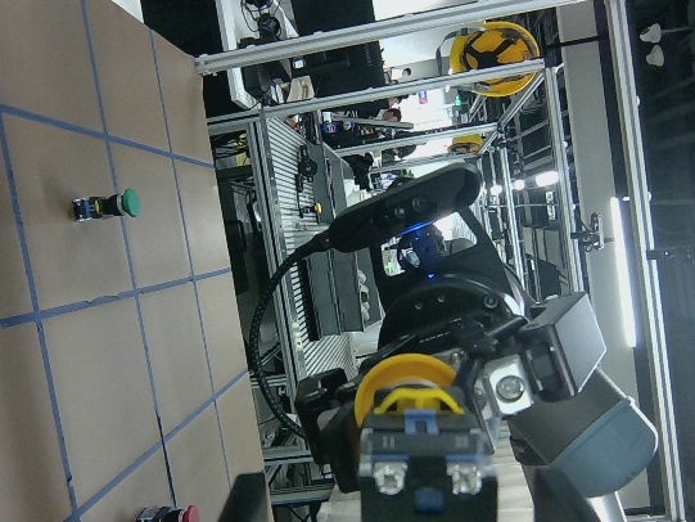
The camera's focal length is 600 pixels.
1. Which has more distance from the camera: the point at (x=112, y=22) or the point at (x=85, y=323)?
The point at (x=112, y=22)
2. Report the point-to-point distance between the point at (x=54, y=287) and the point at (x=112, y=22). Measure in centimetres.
49.6 centimeters
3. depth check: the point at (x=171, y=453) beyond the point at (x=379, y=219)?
Yes
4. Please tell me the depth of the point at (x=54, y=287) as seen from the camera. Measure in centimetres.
72.8 centimeters
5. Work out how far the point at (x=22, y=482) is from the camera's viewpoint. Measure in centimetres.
62.0 centimeters
